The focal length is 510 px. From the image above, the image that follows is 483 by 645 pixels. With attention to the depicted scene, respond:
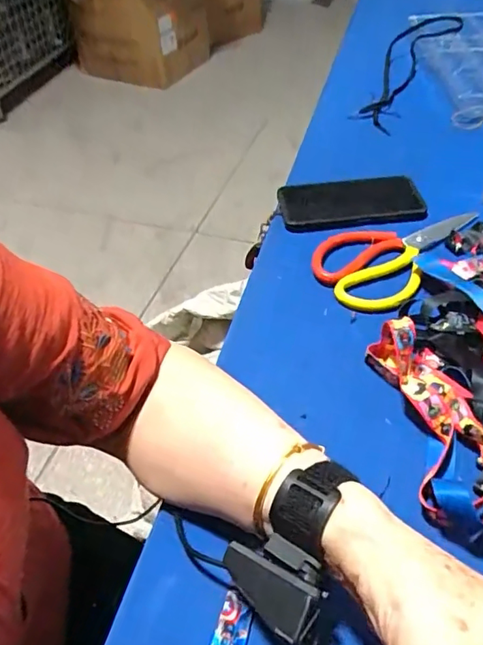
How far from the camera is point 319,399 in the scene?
51.3 cm

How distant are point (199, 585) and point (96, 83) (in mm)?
2691

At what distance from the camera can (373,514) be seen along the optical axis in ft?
0.88

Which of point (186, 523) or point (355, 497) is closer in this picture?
point (355, 497)

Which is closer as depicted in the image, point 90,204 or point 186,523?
point 186,523

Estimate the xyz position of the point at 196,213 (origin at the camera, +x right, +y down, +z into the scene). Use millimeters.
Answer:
(-184, -443, 2106)

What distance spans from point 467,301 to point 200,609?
12.80 inches

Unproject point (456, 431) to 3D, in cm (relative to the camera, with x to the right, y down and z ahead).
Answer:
(16.5, 8.3, 38.9)

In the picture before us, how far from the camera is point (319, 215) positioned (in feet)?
1.94

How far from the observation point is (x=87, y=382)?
13.17 inches

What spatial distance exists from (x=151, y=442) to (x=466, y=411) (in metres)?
0.24

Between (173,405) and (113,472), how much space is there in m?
0.90

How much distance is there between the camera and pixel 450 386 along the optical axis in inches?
15.63

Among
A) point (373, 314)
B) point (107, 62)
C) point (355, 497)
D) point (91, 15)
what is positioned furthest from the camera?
point (107, 62)

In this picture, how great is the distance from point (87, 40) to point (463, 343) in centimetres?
244.7

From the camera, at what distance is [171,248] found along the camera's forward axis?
1774mm

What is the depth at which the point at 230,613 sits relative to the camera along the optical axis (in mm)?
327

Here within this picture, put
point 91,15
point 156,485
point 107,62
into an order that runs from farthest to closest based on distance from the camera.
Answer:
point 107,62 → point 91,15 → point 156,485

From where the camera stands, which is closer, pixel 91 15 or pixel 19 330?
pixel 19 330

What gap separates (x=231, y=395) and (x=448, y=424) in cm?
17.0

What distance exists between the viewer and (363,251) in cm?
54.9

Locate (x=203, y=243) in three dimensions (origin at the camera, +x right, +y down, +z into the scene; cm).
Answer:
(-12.8, -27.3, 177.4)

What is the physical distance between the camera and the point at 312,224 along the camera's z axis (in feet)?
1.91
